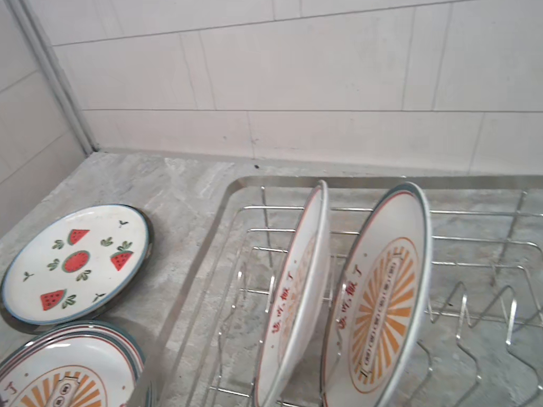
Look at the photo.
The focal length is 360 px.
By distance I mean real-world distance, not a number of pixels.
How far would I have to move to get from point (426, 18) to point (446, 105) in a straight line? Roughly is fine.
Around 11 centimetres
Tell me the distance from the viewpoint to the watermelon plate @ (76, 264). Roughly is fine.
Around 46 centimetres
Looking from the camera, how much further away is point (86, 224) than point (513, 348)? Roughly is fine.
Around 18 centimetres
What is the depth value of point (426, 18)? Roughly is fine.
Around 47 centimetres
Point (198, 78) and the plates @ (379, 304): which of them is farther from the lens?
Point (198, 78)
